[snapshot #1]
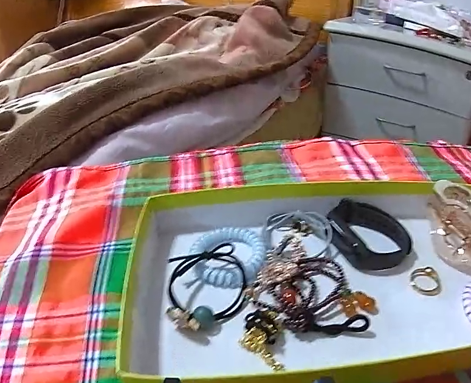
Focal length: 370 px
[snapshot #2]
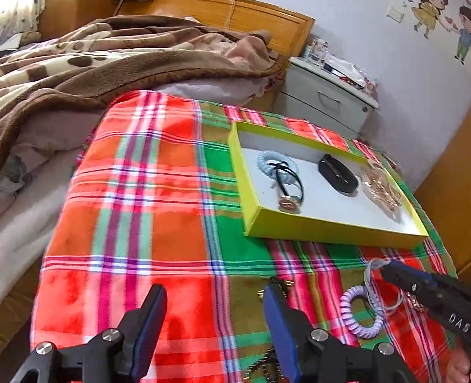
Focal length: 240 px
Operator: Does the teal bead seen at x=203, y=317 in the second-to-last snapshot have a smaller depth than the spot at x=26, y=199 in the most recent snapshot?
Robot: Yes.
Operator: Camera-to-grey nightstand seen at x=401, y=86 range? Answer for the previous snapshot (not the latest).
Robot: 835 millimeters.
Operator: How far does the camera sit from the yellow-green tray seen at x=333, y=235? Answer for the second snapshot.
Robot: 205 millimeters.
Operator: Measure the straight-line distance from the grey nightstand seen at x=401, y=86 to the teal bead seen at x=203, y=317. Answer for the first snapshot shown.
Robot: 835 millimeters.
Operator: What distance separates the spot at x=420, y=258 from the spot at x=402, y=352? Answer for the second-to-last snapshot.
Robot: 87 millimeters.
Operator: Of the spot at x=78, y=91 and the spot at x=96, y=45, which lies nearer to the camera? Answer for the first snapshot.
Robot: The spot at x=78, y=91.
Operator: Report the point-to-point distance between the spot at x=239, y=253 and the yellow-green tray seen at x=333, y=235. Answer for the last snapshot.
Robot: 93 millimeters.
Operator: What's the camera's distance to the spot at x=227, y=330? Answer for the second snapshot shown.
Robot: 131 millimeters.
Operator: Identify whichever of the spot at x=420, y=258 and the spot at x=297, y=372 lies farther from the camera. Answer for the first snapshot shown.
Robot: The spot at x=420, y=258.
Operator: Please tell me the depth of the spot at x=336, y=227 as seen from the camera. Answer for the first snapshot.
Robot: 254 millimeters.
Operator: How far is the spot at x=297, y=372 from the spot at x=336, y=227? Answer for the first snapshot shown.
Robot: 130 millimeters.
